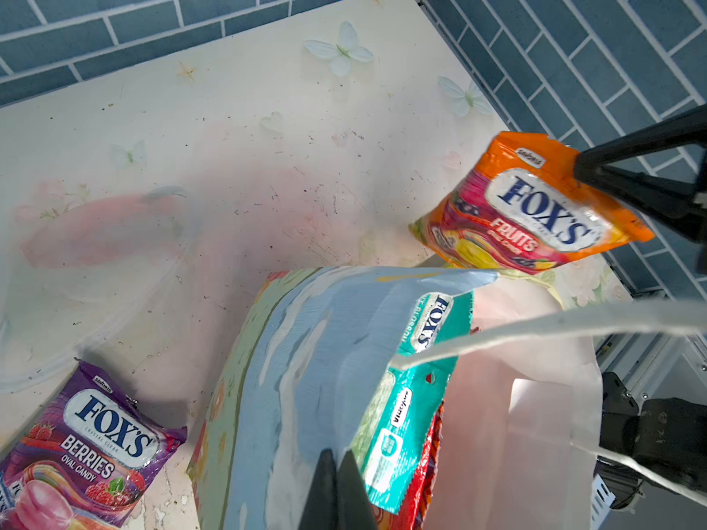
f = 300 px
Depth-wise, which is further back, the surface at (659, 66) or the orange candy packet at (531, 215)?
Answer:
surface at (659, 66)
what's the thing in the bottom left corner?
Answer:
a purple bag of fox's berries candy
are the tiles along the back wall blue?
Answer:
yes, greyish blue
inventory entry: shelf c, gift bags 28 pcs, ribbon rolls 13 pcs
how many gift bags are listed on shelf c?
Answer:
there are 28 pcs of gift bags listed.
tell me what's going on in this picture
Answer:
a black gripper holds an orange fox's candy packet at the edge of an open gift bag on a worn white surface, with other packets in and beside the bag.
What's the range from the camera to the surface at (215, 82)? (in cm) Just the number.
Answer:
42.9
